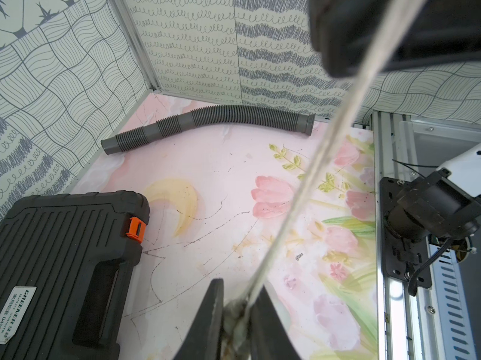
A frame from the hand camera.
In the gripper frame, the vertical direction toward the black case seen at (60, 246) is down.
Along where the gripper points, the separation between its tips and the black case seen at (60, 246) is 20.7 centimeters.
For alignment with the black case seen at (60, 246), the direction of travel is left.
